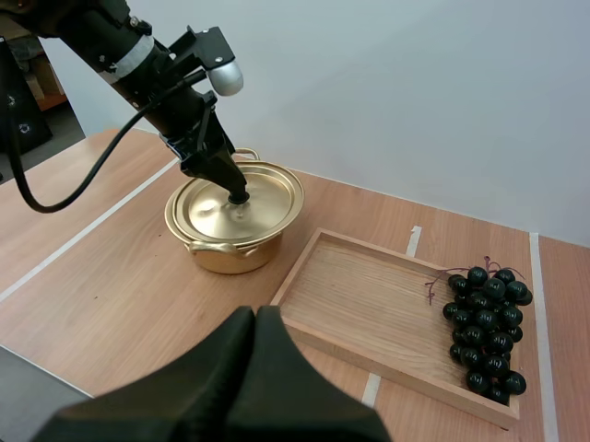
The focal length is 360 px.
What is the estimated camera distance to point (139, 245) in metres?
0.50

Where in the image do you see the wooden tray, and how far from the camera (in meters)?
(359,295), 0.436 meters

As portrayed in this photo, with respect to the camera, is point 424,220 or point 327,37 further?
point 424,220

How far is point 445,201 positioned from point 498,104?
164 mm

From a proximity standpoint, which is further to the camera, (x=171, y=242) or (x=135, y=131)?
(x=135, y=131)

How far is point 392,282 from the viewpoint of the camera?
1.481 feet

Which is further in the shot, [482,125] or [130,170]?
[130,170]

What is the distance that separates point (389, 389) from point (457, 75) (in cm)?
38.0

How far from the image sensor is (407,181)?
0.57m

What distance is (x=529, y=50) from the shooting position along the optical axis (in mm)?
399

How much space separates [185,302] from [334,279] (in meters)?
0.18

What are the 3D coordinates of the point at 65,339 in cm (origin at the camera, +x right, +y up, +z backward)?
(-25.7, -12.8, -39.4)

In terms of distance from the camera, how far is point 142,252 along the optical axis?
0.49 meters

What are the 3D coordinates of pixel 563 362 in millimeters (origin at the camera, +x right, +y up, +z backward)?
(289, -150, -384)

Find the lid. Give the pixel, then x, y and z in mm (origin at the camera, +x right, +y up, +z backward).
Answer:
(268, 197), at (-38, 36, -475)

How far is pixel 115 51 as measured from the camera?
0.29 m

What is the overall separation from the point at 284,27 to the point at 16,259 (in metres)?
0.49

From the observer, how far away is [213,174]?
1.302ft

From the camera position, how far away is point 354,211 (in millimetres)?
567
